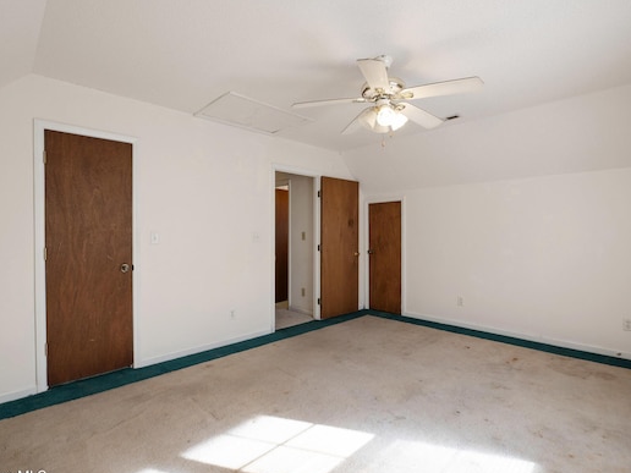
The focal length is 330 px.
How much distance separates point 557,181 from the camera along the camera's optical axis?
3732mm

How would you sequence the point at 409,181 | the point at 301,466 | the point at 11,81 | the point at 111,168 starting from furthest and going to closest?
the point at 409,181
the point at 111,168
the point at 11,81
the point at 301,466

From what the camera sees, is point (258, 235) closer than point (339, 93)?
No

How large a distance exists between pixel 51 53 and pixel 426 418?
3637 mm

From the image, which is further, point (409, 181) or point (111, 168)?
point (409, 181)

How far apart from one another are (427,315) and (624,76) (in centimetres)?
347

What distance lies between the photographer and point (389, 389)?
8.97 ft

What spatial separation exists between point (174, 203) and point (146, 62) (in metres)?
1.34

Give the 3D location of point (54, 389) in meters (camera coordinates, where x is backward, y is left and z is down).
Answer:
(-2.80, 2.12, 1.24)

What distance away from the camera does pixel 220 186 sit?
12.4 feet

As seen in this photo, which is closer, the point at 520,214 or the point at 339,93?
the point at 339,93

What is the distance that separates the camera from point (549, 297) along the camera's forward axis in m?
3.81

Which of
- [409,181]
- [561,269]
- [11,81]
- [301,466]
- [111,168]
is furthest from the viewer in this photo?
[409,181]

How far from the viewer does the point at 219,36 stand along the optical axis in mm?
2152

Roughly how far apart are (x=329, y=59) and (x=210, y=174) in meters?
1.90

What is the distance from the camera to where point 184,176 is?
3.51 m

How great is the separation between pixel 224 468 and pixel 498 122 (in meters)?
3.89

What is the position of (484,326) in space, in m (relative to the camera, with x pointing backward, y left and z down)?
(-4.33, -2.25, 1.20)

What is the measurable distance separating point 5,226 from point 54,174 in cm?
52

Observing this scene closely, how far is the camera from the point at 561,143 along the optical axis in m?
3.39

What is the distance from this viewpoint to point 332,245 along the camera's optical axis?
16.5 ft

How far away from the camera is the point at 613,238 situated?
3384mm

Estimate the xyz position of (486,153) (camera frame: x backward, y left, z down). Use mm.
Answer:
(-3903, -2034, -987)
